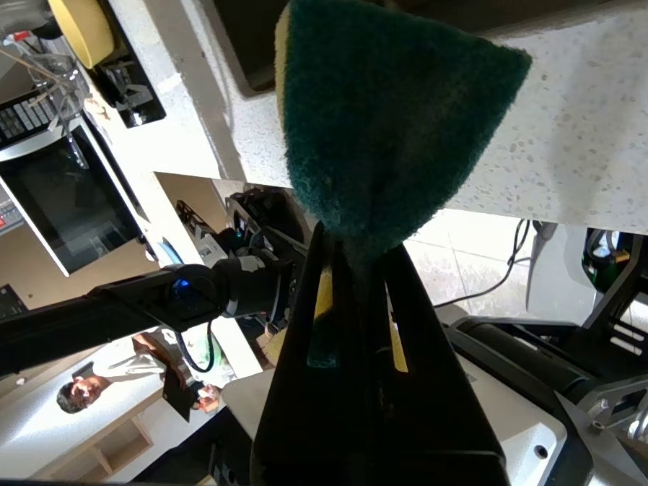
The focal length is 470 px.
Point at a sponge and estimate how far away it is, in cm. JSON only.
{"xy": [396, 87], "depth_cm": 9.3}
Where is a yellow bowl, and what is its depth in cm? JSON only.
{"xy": [81, 22], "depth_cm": 65.5}
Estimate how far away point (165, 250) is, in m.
1.422
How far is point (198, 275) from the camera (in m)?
0.611
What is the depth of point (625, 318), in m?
0.817
